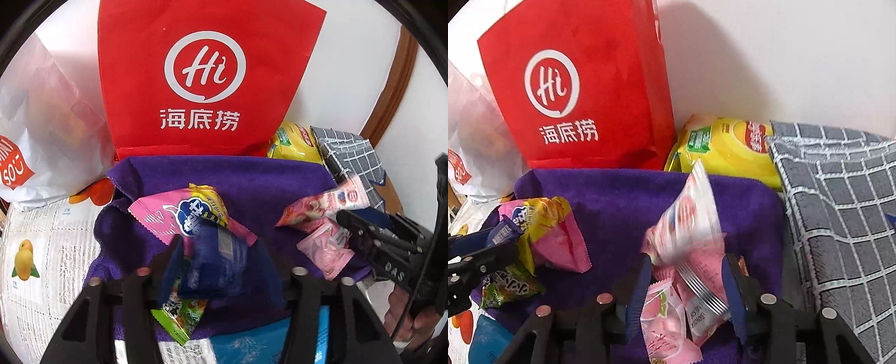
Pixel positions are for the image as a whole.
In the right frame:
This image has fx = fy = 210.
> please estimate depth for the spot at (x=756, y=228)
The z-distance from the camera to the spot at (x=756, y=228) is 0.170 m.
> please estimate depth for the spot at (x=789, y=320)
The z-distance from the camera to the spot at (x=789, y=320) is 0.052 m.
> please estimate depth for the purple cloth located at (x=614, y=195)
The z-distance from the camera to the purple cloth located at (x=614, y=195) is 0.250 m.
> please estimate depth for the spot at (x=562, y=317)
The z-distance from the camera to the spot at (x=562, y=317) is 0.058 m.
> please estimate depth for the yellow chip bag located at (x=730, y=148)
The z-distance from the camera to the yellow chip bag located at (x=730, y=148) is 0.239 m.
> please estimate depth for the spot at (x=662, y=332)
The z-distance from the camera to the spot at (x=662, y=332) is 0.113 m.
